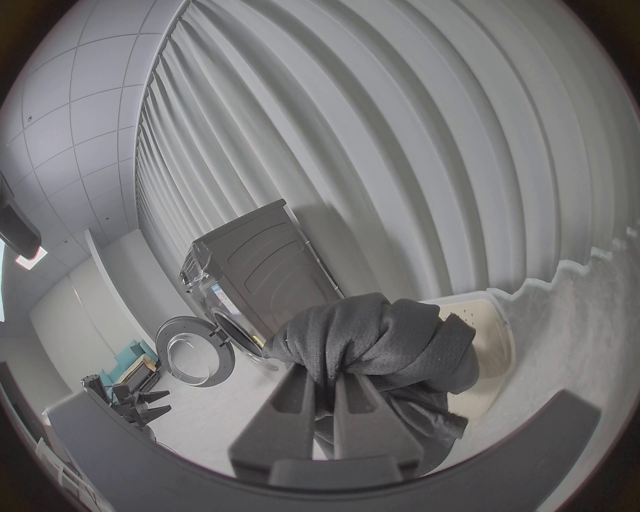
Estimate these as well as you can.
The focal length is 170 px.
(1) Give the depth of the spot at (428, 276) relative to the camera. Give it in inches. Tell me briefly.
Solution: From where the picture was taken, the spot at (428, 276) is about 27.2 in away.
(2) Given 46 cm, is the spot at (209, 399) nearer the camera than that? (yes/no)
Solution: no
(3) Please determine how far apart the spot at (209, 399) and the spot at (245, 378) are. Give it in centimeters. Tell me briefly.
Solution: From the spot at (209, 399) to the spot at (245, 378) it is 41.3 cm.
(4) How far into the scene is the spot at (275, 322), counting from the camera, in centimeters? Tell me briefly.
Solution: From the viewpoint of this photo, the spot at (275, 322) is 51.3 cm away.
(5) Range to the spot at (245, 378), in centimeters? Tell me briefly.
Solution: Looking through the camera, the spot at (245, 378) is about 106.6 cm away.
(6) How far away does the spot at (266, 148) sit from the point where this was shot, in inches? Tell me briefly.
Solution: The spot at (266, 148) is at a depth of 28.4 in.
